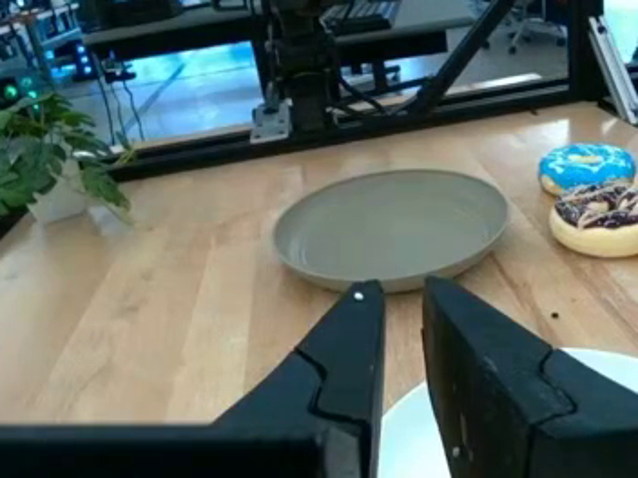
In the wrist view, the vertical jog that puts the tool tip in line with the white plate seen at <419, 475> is 6 in down.
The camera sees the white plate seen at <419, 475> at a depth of 11 in.
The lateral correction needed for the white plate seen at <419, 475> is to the right.
